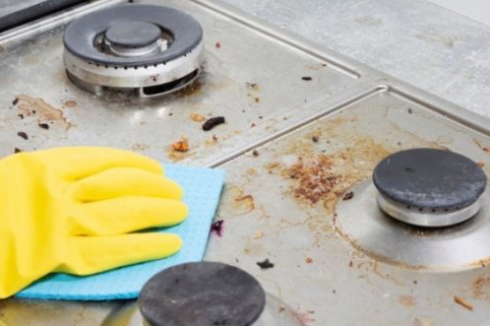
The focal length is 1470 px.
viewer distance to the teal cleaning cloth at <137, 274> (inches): 39.7
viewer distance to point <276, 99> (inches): 48.4
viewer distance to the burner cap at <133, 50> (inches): 49.0
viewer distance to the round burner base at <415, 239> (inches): 40.9
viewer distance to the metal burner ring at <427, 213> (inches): 40.8
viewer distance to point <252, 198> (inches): 43.3
